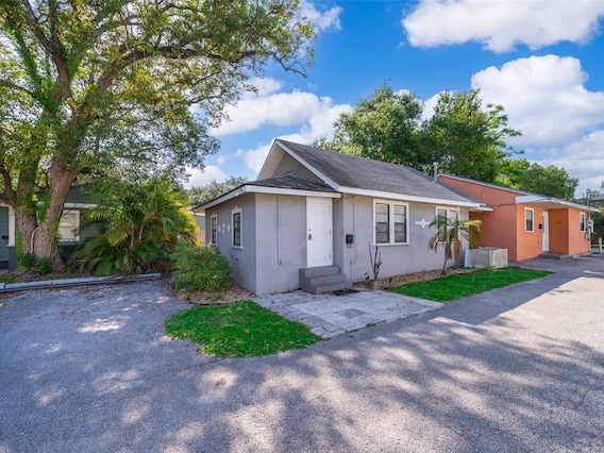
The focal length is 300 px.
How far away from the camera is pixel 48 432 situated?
8.27 feet

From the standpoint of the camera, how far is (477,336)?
445 centimetres

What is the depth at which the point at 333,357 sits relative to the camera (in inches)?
151

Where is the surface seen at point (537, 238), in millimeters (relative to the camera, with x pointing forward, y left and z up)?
(14919, -11965, -614)

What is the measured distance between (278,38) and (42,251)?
1046 centimetres

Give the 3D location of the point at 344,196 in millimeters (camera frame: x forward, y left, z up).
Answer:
(8374, -1185, 861)

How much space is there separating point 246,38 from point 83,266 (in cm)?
891

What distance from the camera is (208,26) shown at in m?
8.90

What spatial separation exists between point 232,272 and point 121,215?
157 inches

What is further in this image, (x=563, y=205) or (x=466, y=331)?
(x=563, y=205)

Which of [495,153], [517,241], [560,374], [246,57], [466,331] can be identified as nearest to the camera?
[560,374]

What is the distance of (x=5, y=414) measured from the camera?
2810 millimetres

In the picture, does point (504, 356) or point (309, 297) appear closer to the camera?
point (504, 356)

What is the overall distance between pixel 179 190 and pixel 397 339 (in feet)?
31.1

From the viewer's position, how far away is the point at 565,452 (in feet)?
6.91

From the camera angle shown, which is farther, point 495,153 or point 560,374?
point 495,153

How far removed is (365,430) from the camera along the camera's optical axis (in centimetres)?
242

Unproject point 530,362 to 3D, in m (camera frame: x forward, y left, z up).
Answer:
(3.59, -2.78, -1.65)

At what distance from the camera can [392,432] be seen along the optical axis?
7.81ft

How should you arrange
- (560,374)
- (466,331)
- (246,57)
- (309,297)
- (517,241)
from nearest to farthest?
(560,374) < (466,331) < (309,297) < (246,57) < (517,241)

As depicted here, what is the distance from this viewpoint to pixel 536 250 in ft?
48.6

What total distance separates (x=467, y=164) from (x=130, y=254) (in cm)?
2286

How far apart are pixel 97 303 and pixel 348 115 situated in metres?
24.0
